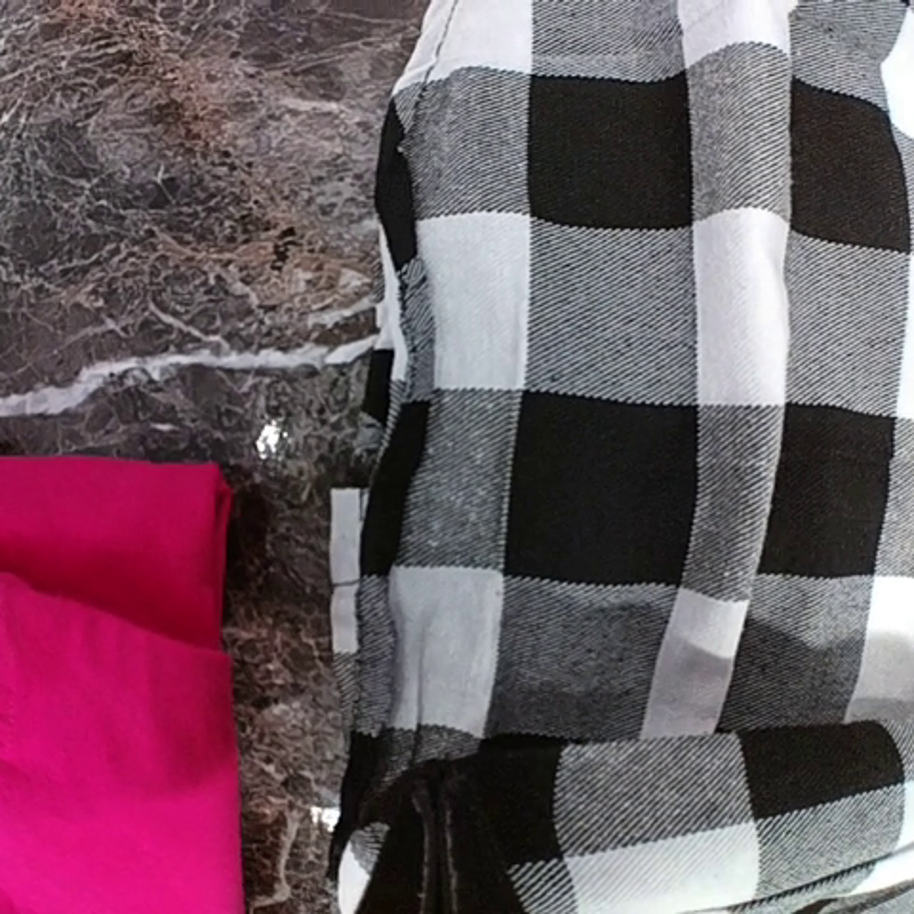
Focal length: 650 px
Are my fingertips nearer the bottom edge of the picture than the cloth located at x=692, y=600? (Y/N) Y
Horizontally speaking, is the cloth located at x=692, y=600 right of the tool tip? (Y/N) Y
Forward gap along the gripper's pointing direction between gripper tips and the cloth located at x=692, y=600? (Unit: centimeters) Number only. 4.5
